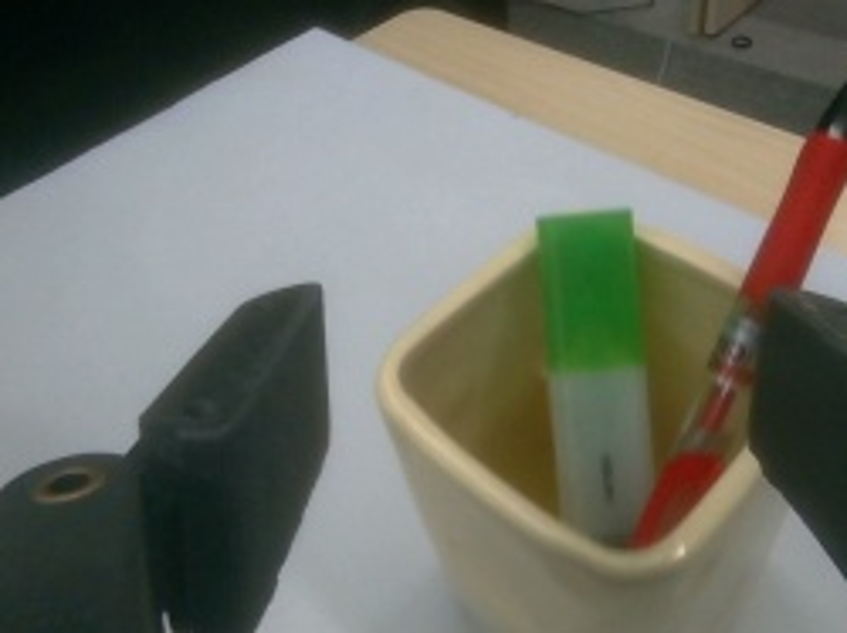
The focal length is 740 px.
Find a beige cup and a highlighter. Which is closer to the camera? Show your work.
Beige cup: pixel (614, 614), depth ≈ 14.6 cm
Highlighter: pixel (587, 242), depth ≈ 18.0 cm
Comparison: 14.6 < 18.0
Answer: beige cup
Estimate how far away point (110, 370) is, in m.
0.329
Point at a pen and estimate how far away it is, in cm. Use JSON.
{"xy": [692, 472], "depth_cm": 16.8}
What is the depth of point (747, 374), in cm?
16.3
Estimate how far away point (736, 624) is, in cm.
22.7
